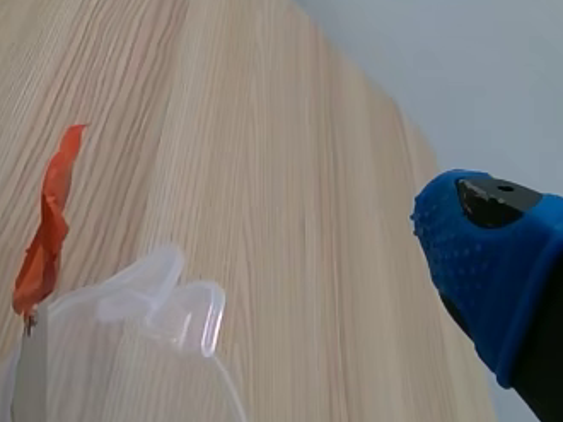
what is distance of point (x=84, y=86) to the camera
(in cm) 38.6
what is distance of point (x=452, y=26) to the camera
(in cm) 102.5
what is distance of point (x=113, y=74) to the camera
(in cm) 41.4
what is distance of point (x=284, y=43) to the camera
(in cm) 64.8
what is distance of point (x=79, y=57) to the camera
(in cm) 39.5
